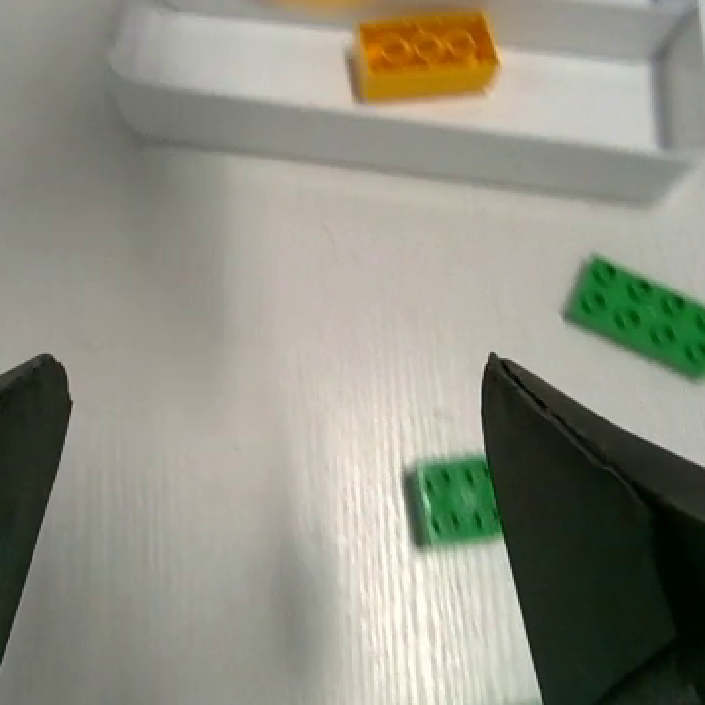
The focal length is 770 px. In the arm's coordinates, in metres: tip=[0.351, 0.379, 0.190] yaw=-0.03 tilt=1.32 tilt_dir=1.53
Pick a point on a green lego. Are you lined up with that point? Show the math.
Green lego: at (617, 304)
Going straight down, the gripper lands at: (254, 513)
Offset right in the image: about 0.152 m
Offset up in the image: about 0.090 m
Image right, in the arm's axes = (cos(yaw), sin(yaw)) = (cos(-0.03), sin(-0.03)) = (1.000, -0.030)
Image up, in the arm's axes = (-sin(yaw), cos(yaw)) = (0.030, 1.000)
Move = offset right * image right + offset up * image up = 0.152 * (1.000, -0.030) + 0.090 * (0.030, 1.000) = (0.155, 0.085) m
New position = tip + move = (0.351, 0.379) + (0.155, 0.085) = (0.506, 0.464) m
Distance to move = sqrt(0.155^2 + 0.085^2) = 0.177 m
Lined up (within 0.02 m)? 0.177 >= 0.02, so no
